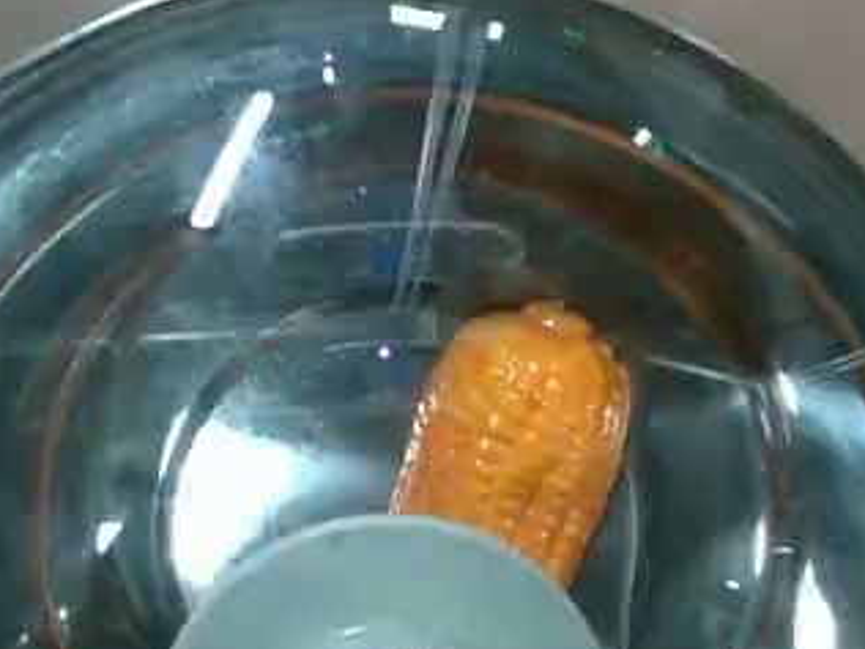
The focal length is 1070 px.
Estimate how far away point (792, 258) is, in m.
0.21
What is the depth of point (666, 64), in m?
0.19
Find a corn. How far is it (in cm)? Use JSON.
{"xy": [515, 431], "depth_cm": 24.1}
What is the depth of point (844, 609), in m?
0.22
